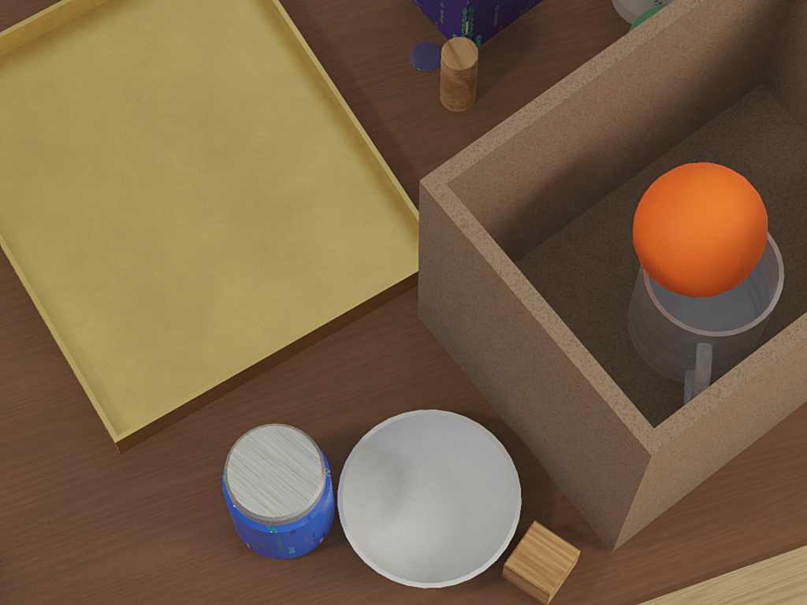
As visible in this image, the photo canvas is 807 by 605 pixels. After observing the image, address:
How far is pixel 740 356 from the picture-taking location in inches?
49.88

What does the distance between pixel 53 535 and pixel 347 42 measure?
15.50 inches

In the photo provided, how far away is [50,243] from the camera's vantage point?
52.51 inches

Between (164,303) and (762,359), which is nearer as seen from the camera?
(762,359)

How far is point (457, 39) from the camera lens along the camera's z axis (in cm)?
131.8

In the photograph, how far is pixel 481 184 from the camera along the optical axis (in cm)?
115.2

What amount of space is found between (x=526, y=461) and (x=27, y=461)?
320 millimetres

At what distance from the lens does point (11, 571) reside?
126.0 cm

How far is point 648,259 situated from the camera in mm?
1185

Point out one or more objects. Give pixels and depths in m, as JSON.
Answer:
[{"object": "bowl", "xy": [429, 499], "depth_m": 1.271}, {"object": "block", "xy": [541, 562], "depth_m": 1.226}]

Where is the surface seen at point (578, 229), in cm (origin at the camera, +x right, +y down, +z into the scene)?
(11.6, -4.9, 133.6)

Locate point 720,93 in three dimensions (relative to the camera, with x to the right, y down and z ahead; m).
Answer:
(0.210, -0.138, 1.326)

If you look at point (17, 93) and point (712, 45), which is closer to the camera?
point (712, 45)

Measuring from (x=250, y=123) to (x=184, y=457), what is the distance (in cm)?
23.8

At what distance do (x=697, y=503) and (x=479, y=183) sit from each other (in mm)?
273

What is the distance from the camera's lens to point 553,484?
127.8 centimetres

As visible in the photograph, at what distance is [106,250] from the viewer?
133.2cm
